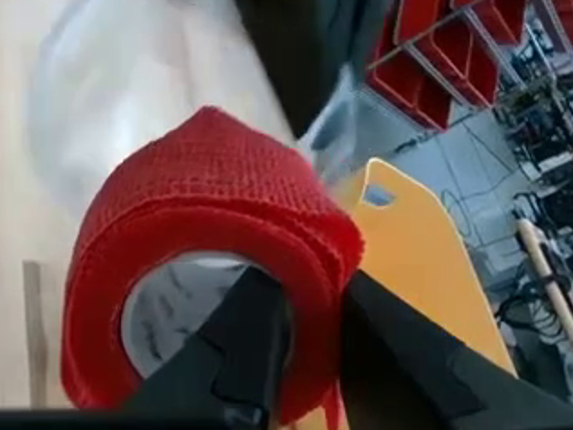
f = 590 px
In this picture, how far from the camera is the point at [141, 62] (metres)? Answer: 0.464m
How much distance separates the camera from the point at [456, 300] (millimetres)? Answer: 539mm
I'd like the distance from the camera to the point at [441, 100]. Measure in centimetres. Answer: 360.5cm
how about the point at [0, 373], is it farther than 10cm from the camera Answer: yep
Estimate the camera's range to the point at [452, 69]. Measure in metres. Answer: 3.253m
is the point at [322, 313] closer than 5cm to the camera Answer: nope
